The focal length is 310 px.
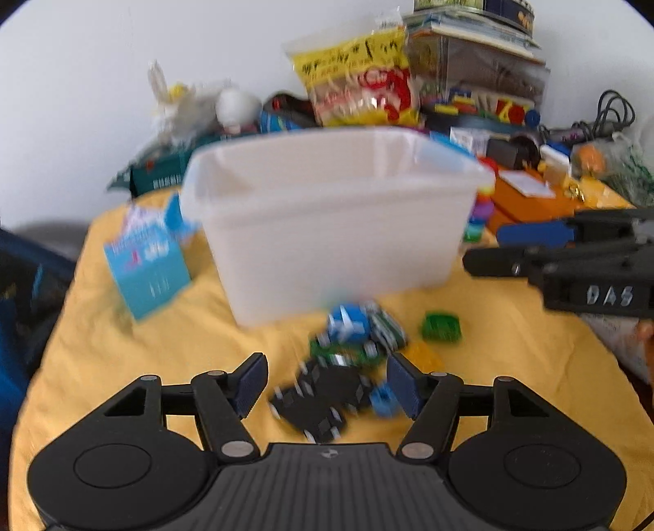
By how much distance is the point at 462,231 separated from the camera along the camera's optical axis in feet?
0.940

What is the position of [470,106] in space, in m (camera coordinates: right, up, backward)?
(0.291, 0.374, -0.481)

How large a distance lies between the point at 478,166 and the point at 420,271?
125mm

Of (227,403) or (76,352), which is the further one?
(76,352)

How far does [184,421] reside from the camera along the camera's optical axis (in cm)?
20.5

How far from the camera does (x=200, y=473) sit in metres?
0.048

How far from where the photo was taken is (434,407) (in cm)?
7.7

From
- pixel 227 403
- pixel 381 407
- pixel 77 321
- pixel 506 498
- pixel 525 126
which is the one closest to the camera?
pixel 506 498

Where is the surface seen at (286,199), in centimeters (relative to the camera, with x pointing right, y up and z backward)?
(-2.6, 6.1, -19.5)

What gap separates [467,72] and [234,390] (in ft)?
2.185

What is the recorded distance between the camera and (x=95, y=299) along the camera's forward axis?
0.970 feet

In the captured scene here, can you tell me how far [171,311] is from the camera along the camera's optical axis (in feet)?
0.977

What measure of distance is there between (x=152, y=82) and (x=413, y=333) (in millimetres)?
524

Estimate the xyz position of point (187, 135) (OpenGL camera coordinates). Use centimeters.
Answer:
(-28.7, 32.4, -52.7)

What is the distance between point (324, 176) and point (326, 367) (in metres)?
0.241

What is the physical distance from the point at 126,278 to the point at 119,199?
1.890 feet

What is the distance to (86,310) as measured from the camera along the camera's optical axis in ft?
0.921

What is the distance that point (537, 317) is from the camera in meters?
0.288

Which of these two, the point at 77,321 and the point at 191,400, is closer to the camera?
the point at 191,400

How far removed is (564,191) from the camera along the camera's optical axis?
0.352 meters

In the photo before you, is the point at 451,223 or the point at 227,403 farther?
the point at 451,223

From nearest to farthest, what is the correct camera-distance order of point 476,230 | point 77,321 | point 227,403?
point 227,403
point 77,321
point 476,230

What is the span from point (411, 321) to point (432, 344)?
0.106 ft
